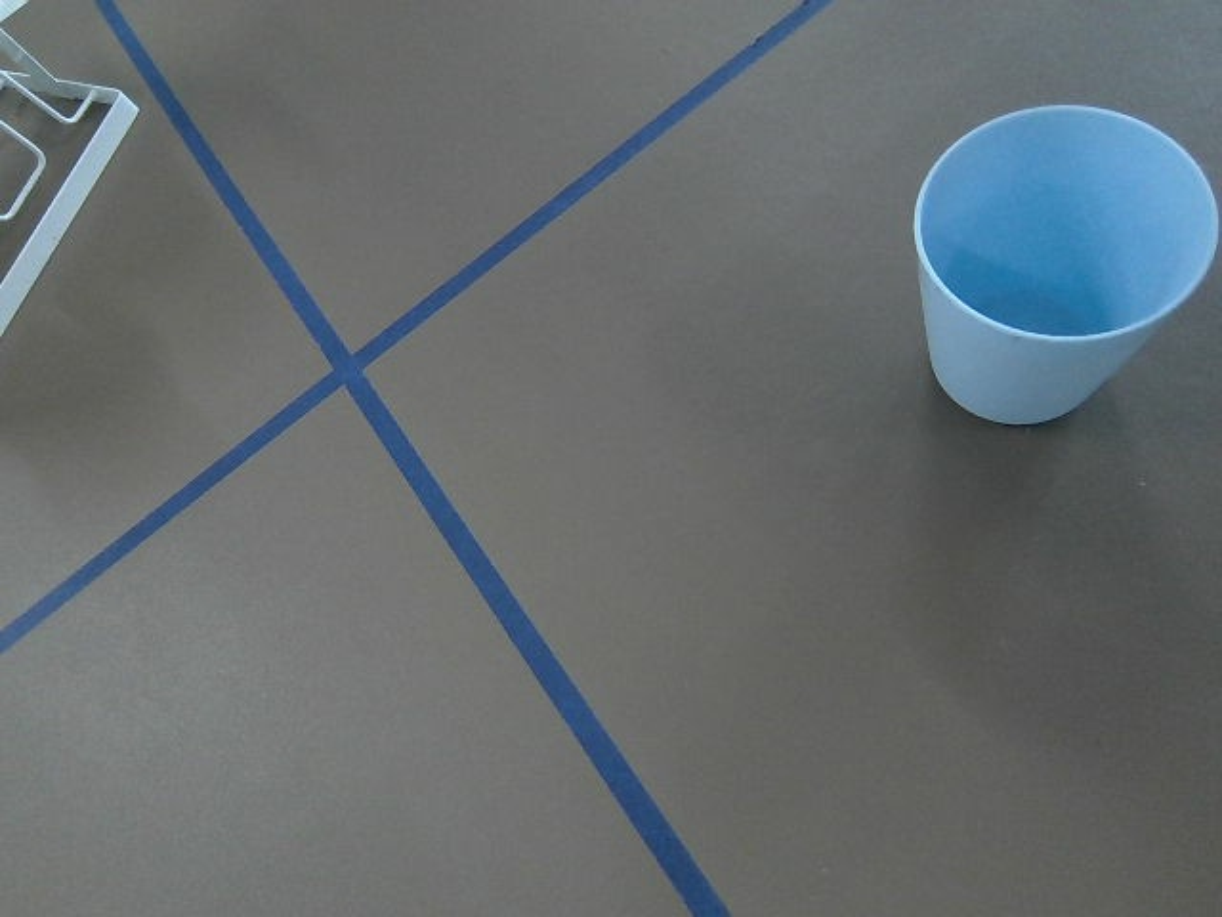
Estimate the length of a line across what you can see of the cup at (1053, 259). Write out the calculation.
Real size ≈ 7.8 cm
Opposite edges: (945, 152), (1140, 346)
Apparent size = √((1140 - 945)² + (346 - 152)²) = 275 px
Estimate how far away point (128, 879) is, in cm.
33.4
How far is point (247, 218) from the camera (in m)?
0.442
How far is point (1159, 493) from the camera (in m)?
0.290
